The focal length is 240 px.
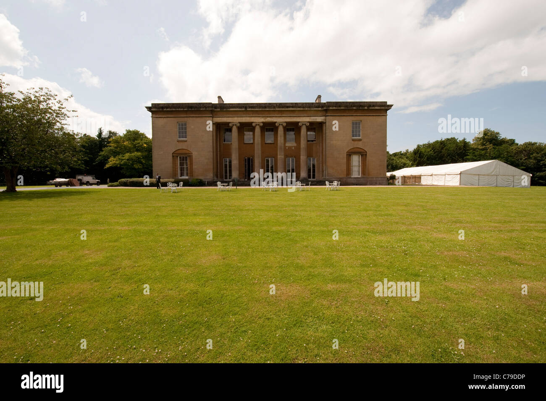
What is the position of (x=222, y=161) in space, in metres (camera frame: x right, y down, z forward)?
(-8.02, -6.31, 38.44)

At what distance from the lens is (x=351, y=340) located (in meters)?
3.20

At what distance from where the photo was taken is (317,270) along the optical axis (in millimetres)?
5238

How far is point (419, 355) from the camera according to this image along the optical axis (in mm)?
2955

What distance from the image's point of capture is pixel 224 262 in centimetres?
567

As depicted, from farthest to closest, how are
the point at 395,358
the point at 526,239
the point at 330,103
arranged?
1. the point at 330,103
2. the point at 526,239
3. the point at 395,358

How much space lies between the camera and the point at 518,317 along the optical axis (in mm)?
3633

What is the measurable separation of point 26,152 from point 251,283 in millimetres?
27788

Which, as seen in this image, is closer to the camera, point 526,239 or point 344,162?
point 526,239

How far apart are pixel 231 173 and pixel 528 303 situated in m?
36.5

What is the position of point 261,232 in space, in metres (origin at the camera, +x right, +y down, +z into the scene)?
(-0.39, 1.07, 7.93)

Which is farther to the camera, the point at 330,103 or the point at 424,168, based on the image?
the point at 424,168

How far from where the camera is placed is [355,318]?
3641mm

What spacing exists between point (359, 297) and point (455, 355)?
1.48 metres

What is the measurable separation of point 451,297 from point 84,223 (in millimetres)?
11723

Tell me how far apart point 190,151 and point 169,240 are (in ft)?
104

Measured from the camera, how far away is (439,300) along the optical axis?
4.11 meters

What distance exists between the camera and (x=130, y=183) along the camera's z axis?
107 feet

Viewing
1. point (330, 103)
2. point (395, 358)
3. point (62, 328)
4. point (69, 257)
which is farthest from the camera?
point (330, 103)

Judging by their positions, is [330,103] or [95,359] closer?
[95,359]

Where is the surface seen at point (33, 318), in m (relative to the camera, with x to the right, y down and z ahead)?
(-3.71, 1.83, 3.72)

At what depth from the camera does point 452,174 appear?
138 feet

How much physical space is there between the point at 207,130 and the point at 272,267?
34370 millimetres
